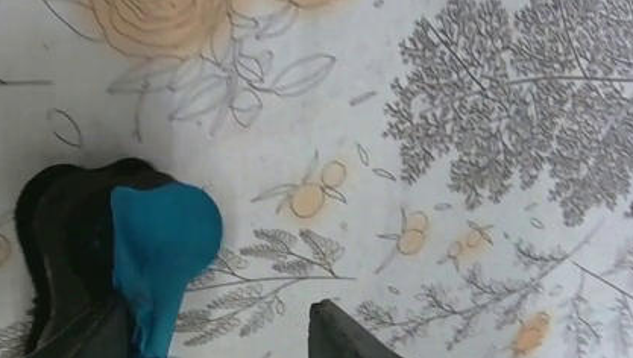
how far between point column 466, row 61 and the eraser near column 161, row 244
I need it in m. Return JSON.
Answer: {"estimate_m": 0.116}
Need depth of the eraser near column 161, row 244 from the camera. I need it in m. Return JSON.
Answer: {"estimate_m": 0.150}
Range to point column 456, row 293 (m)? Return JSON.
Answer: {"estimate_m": 0.248}
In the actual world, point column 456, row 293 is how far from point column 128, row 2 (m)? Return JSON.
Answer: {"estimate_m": 0.159}
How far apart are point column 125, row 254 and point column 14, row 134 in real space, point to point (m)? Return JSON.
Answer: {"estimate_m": 0.037}
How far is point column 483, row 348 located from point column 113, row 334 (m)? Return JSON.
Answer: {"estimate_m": 0.182}
